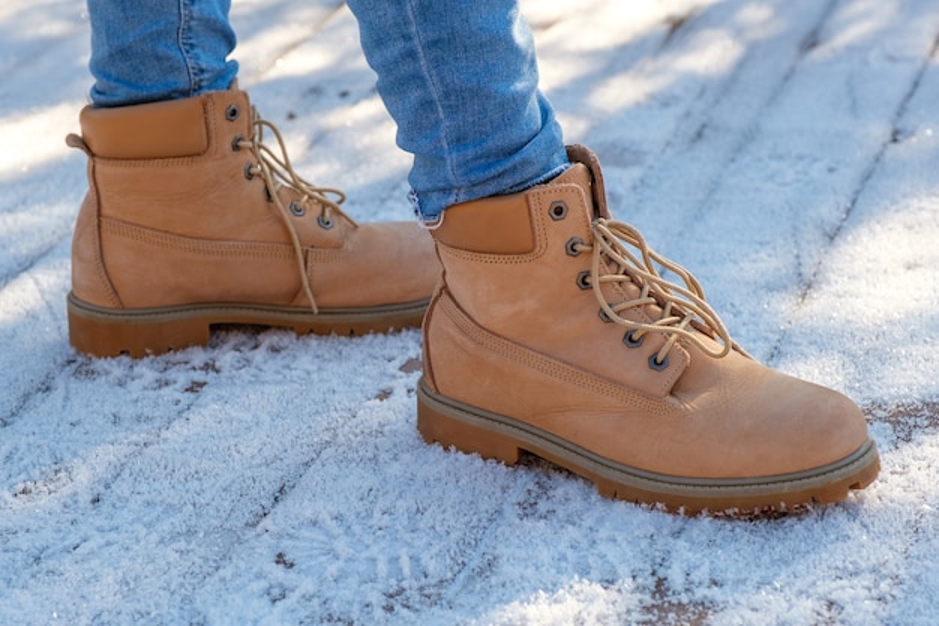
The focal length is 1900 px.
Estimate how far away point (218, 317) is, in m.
1.34
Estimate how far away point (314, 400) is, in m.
1.25
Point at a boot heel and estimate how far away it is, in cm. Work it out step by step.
Position in the image: (131, 332)
Edges: (69, 329), (207, 337)
Size in pixels = sqrt((207 - 69)^2 + (337 - 329)^2) = 138 px
True size: about 9.6 cm
Distance = focal length * true size / size in pixels = 1900 * 9.6 / 138 = 132.2 cm
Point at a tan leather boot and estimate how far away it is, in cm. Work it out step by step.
Position in the image: (617, 364)
Edges: (437, 246), (864, 485)
Size in pixels = sqrt((864 - 437)^2 + (485 - 246)^2) = 489 px
True size: about 28.8 cm
Distance = focal length * true size / size in pixels = 1900 * 28.8 / 489 = 111.9 cm
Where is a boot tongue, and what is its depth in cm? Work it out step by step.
Position in the image: (587, 177)
Edges: (573, 146), (606, 218)
Size in pixels = sqrt((606 - 573)^2 + (218 - 146)^2) = 79 px
True size: about 4.7 cm
Distance = focal length * true size / size in pixels = 1900 * 4.7 / 79 = 113.0 cm
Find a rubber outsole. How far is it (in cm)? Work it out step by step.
Position in the image: (629, 478)
Edges: (417, 424), (863, 487)
Size in pixels = sqrt((863 - 417)^2 + (487 - 424)^2) = 450 px
True size: about 26.2 cm
Distance = focal length * true size / size in pixels = 1900 * 26.2 / 450 = 110.6 cm
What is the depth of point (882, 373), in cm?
122.2
